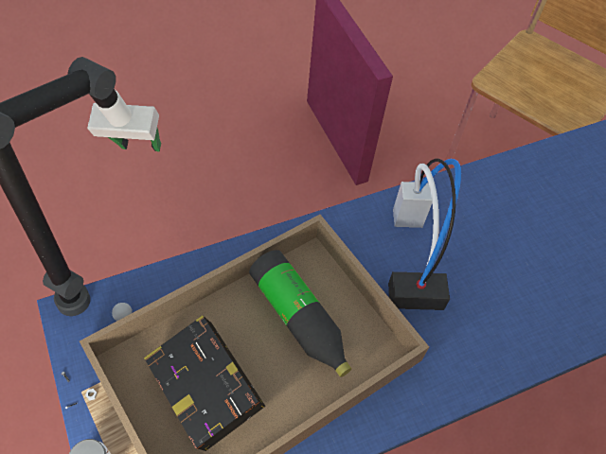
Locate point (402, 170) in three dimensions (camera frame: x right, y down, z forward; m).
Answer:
(0.409, -0.231, 2.620)

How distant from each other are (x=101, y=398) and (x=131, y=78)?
184.9 cm

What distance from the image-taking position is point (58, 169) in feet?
8.256

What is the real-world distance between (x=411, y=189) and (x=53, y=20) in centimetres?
224.1

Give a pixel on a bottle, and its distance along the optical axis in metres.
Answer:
(300,310), 1.354 metres

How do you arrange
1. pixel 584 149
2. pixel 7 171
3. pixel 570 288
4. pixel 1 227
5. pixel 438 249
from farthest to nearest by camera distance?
pixel 1 227 > pixel 584 149 > pixel 570 288 > pixel 438 249 > pixel 7 171

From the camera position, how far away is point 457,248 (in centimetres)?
157.3

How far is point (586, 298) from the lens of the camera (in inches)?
59.69

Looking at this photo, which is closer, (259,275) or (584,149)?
(259,275)

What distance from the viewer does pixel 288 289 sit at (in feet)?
4.522

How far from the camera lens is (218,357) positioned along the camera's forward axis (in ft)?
4.185

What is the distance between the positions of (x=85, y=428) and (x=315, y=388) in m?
0.471

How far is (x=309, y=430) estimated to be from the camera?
1.256 m

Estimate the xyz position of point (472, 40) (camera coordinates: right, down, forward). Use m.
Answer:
(0.820, -0.907, 3.105)

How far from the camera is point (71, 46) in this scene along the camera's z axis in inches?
114.54

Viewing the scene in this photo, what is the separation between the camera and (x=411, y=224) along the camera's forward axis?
1.588m

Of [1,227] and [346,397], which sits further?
[1,227]

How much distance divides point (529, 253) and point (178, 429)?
0.927 metres
